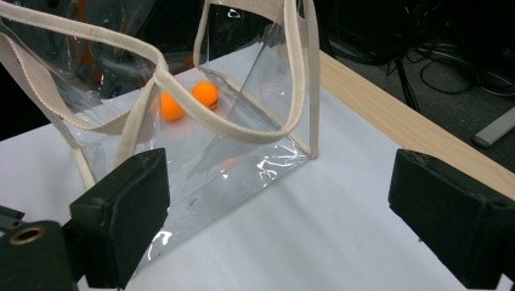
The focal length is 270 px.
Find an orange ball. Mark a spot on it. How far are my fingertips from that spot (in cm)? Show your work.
Where the fingertips would meet: at (278, 160), depth ≈ 11.2 cm
Orange ball: at (204, 91), depth ≈ 39.8 cm
Forward = object depth − fingertip depth = 39.8 − 11.2 = 28.6 cm
Right of the fingertips ≈ -8.8 cm
Down from the fingertips ≈ -8.8 cm
Straight-line distance = √(forward² + right² + down²) = √(28.6² + (-8.8)² + (-8.8)²) = 31.2 cm
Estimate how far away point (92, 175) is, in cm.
32.5
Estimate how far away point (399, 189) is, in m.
0.09
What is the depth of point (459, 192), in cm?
6.5
